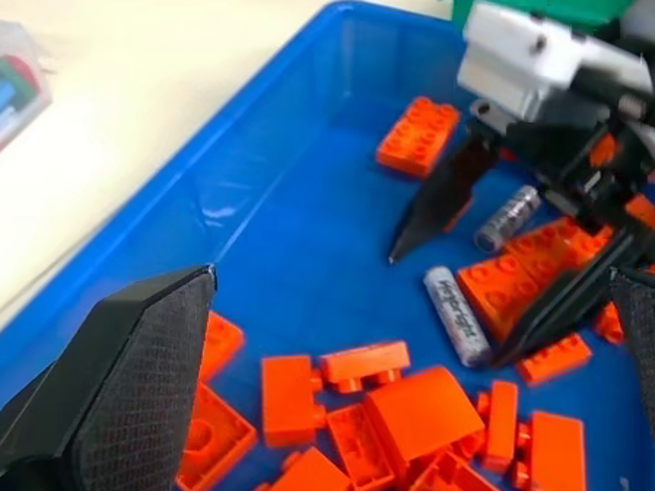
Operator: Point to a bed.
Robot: I don't see a bed.
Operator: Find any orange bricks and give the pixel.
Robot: (435, 449)
